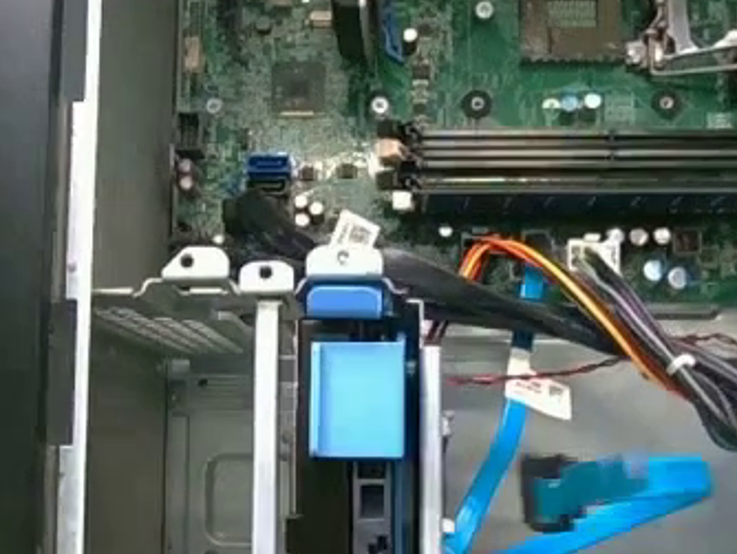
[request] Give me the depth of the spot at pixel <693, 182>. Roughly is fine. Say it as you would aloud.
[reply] Three hundred twenty-one millimetres.
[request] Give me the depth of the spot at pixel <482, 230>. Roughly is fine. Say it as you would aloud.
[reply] Three hundred twenty-nine millimetres.
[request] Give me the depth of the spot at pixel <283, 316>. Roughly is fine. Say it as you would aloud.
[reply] One hundred ninety-three millimetres.
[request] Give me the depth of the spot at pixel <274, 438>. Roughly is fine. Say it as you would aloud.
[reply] One hundred eighty-seven millimetres.
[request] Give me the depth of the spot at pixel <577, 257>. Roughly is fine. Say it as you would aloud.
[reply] Three hundred eight millimetres.
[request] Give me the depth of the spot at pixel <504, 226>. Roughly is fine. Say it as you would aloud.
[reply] Three hundred thirty millimetres.
